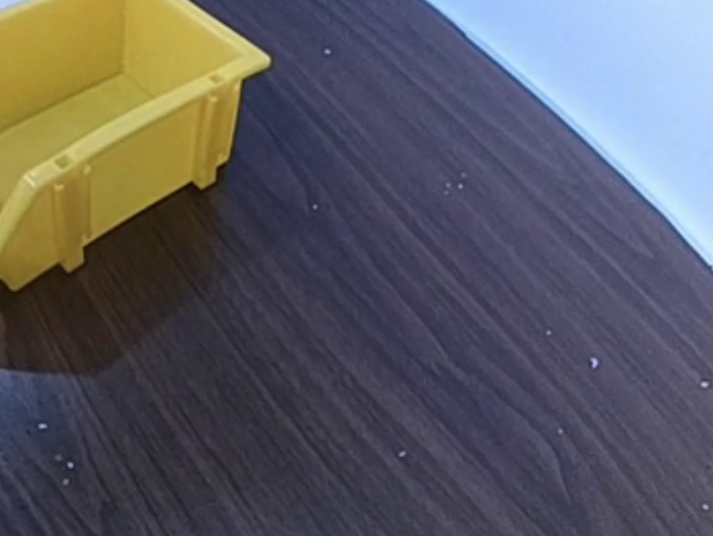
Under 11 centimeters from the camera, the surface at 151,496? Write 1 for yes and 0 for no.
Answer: 0
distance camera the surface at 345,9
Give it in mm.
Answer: 530 millimeters
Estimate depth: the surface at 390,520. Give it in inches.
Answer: 11.5 inches
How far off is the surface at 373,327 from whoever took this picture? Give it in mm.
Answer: 351 millimeters
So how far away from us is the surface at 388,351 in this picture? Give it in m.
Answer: 0.344 meters
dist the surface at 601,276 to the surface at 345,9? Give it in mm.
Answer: 287 millimeters
